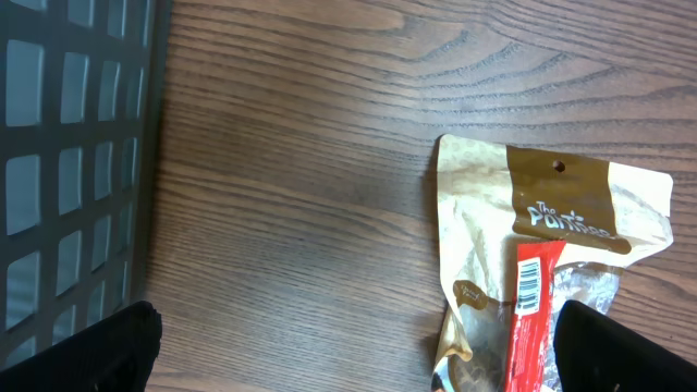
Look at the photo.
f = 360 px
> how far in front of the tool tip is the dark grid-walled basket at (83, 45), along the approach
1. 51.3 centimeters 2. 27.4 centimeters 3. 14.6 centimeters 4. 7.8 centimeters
4. 7.8 centimeters
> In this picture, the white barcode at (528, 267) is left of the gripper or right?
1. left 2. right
2. right
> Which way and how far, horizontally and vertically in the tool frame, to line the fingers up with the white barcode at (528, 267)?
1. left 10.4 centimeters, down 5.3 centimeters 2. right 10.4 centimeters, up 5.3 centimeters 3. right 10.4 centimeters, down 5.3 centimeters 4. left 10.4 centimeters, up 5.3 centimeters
3. right 10.4 centimeters, down 5.3 centimeters
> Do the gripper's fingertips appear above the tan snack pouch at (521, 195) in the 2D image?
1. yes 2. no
2. no
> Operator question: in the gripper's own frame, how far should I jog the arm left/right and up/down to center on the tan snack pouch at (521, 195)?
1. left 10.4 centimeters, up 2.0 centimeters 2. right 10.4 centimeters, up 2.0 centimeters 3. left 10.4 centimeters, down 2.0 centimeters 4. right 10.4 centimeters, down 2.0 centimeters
4. right 10.4 centimeters, down 2.0 centimeters
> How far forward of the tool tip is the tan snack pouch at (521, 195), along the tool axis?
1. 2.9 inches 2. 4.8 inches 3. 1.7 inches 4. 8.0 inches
2. 4.8 inches
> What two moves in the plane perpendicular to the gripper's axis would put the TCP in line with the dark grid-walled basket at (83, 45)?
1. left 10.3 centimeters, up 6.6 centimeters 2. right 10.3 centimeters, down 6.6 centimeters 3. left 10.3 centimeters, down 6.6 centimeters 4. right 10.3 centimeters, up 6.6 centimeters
1. left 10.3 centimeters, up 6.6 centimeters
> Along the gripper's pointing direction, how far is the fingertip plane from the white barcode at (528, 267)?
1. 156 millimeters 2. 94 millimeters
2. 94 millimeters
